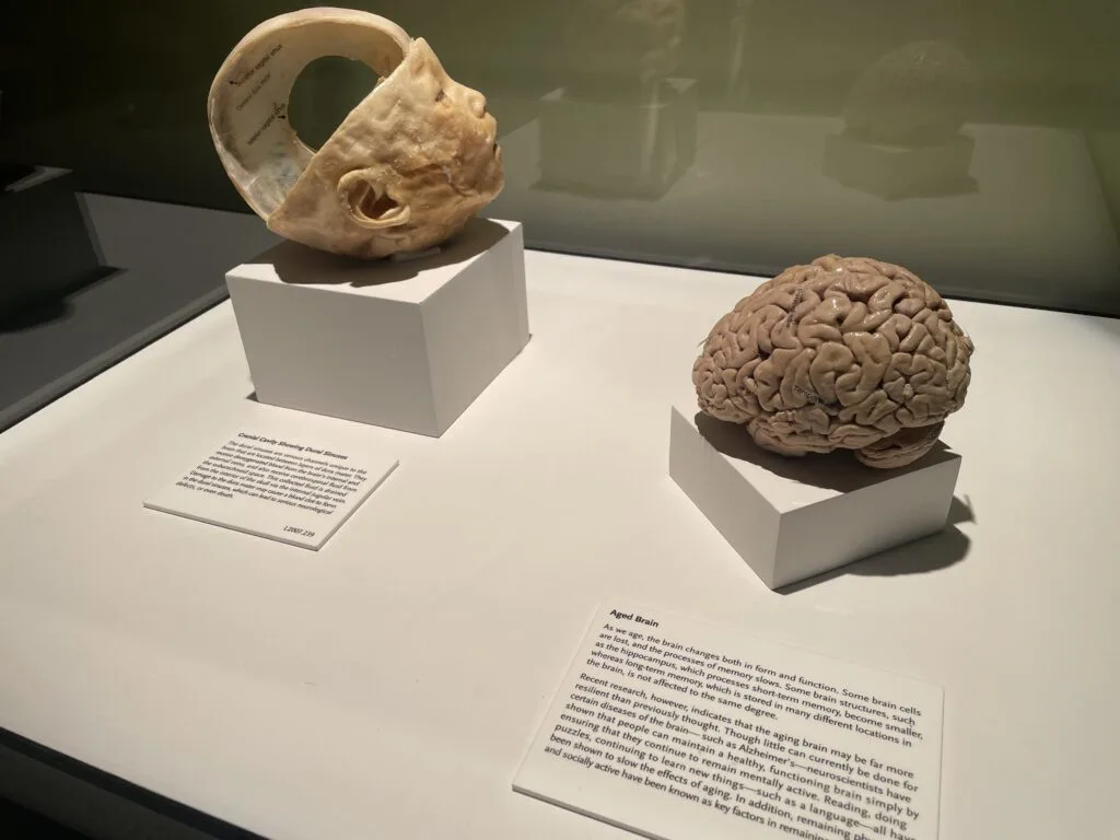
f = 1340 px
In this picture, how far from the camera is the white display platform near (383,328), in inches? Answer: 37.2 inches
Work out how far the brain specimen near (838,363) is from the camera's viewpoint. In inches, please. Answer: 30.0 inches
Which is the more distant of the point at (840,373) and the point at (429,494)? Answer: The point at (429,494)
